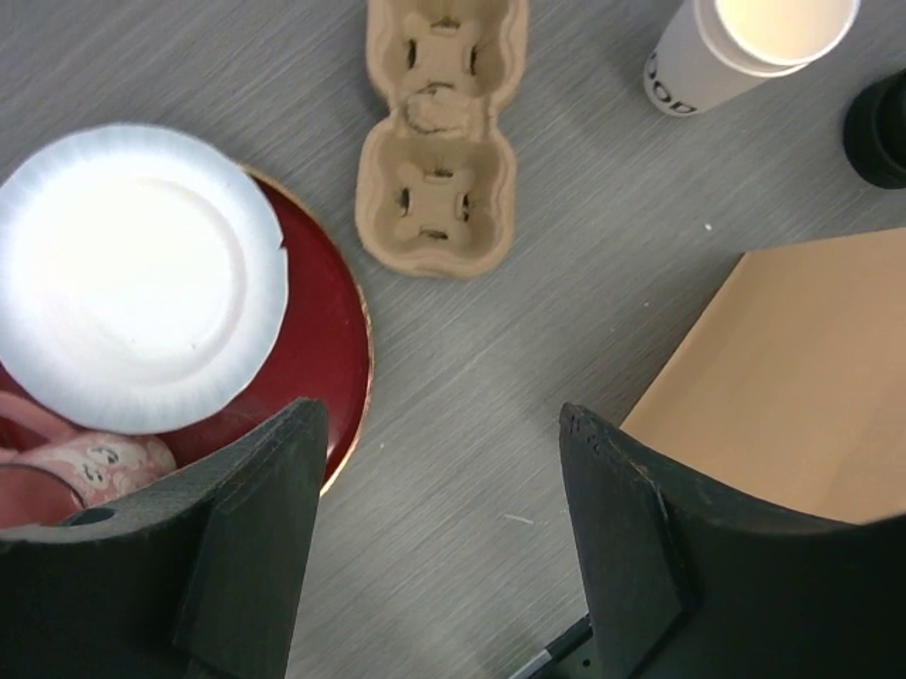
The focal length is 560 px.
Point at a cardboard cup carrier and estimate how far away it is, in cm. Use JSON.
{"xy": [436, 142], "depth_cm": 37.3}
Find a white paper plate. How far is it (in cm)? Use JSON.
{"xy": [135, 276], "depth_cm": 39.6}
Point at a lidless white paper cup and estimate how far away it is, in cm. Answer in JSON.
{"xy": [743, 50], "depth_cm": 31.3}
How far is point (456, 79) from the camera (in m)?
0.402
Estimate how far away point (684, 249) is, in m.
0.446
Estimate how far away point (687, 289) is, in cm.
44.7
